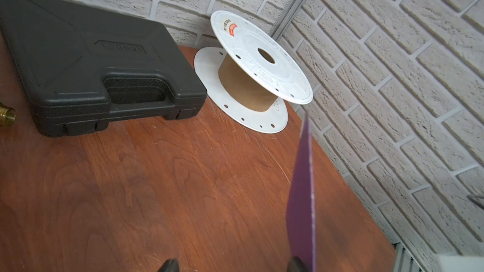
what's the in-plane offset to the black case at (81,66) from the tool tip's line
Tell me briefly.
18.6 cm to the left and 7.1 cm up, roughly.
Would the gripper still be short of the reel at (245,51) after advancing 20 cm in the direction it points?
Yes
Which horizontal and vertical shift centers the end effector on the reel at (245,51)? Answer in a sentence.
Move the gripper 2.5 cm to the right and 8.4 cm up.
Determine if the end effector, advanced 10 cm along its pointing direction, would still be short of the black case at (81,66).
Yes
